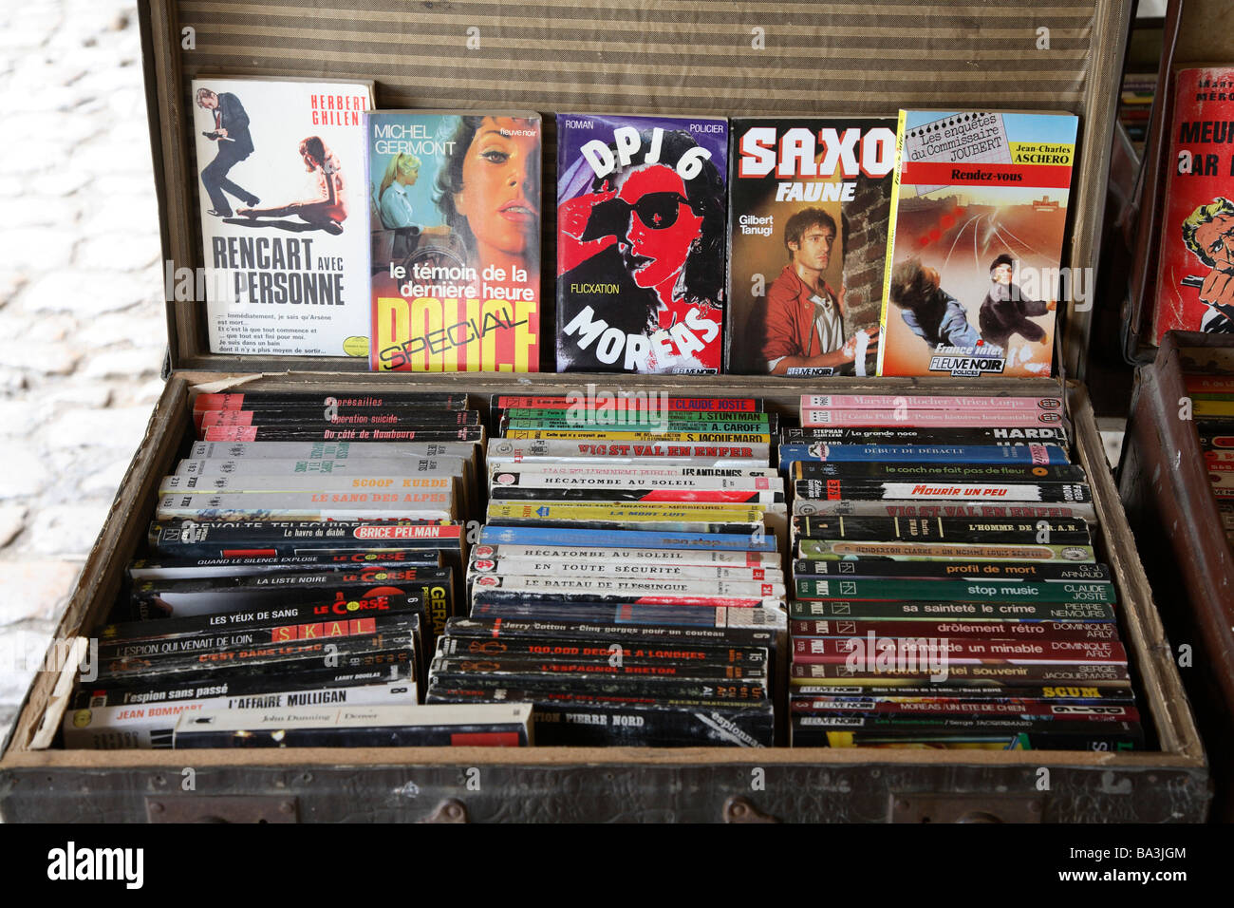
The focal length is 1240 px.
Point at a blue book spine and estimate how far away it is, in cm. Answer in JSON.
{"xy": [624, 539], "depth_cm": 75.0}
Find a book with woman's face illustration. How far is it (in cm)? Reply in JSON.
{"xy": [456, 241], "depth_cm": 83.5}
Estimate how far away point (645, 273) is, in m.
0.840
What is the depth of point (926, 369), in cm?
85.0
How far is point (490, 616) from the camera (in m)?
0.716
